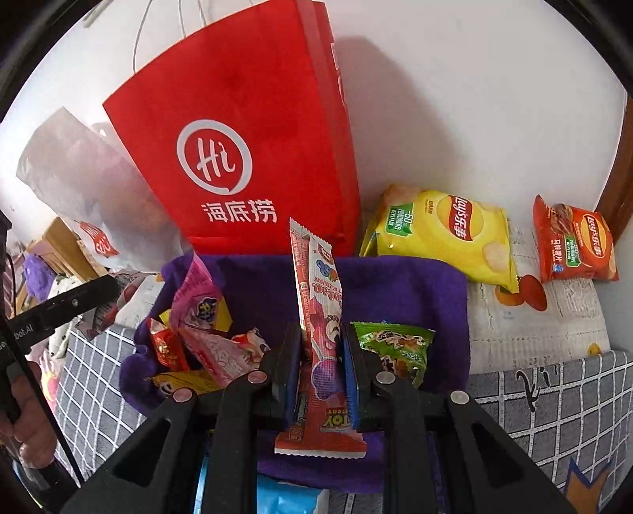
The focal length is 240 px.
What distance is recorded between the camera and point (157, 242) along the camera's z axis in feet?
0.969

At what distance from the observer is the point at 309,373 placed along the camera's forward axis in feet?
0.318

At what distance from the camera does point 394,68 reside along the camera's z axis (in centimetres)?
18.3

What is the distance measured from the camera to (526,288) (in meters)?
0.217

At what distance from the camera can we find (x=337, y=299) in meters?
0.119

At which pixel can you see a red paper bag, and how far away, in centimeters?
(245, 158), 18.5 centimeters

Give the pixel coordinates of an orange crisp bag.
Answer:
[573, 245]

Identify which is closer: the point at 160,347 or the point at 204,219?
the point at 160,347

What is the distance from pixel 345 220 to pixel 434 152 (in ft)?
0.497

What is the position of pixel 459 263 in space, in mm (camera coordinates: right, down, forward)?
(144, -5, 224)

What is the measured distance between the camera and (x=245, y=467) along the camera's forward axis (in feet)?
0.136

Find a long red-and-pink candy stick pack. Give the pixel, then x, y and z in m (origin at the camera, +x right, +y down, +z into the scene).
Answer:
[317, 316], at (-0.002, 0.021, 0.107)

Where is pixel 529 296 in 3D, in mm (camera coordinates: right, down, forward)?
(247, 33, 210)

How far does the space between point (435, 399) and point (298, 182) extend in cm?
18.2

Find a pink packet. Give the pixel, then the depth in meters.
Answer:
(198, 305), 0.213 meters

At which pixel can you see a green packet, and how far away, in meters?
(395, 348), 0.151 meters

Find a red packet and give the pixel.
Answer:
(166, 348)

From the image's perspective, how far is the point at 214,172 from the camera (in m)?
0.203

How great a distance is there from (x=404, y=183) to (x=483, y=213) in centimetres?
10.8

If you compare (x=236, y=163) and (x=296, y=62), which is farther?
(x=236, y=163)

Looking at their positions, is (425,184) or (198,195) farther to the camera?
(425,184)

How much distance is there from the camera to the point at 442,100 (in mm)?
196

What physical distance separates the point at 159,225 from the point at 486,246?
0.418m
